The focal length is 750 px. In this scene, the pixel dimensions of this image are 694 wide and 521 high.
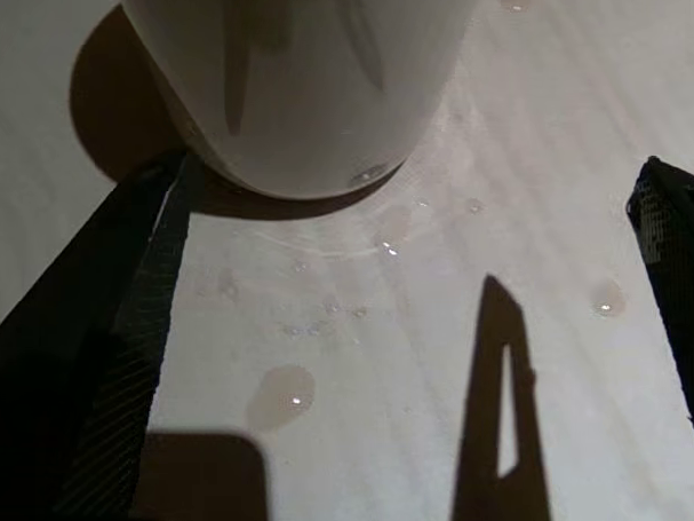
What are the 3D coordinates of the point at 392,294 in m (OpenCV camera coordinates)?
(0.011, 0.008, 0.184)

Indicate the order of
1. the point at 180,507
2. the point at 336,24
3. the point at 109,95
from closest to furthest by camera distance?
the point at 336,24, the point at 180,507, the point at 109,95

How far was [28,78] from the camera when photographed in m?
0.202

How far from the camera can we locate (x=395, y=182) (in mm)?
195

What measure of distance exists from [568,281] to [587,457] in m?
0.043

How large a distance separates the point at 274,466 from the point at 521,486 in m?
0.055

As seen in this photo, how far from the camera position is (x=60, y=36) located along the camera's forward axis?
207mm

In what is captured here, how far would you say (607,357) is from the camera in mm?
180

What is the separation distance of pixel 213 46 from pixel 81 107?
8.6 centimetres

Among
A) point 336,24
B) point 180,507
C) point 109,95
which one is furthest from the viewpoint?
point 109,95

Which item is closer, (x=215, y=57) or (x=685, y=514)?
(x=215, y=57)

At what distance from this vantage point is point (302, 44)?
124mm

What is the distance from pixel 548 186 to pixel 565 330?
0.039 metres

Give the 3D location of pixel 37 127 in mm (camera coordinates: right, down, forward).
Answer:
(-83, -36, 197)

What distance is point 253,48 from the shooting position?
0.413 ft

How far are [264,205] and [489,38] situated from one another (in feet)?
0.273

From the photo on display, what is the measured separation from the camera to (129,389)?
0.296 ft

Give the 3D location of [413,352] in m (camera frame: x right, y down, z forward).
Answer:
(0.016, 0.021, 0.179)

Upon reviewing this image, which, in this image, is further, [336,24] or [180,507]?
[180,507]

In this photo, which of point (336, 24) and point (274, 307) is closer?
point (336, 24)

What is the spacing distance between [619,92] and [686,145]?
0.078 feet

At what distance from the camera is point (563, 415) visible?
0.175 meters

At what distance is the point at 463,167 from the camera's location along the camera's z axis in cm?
19.7
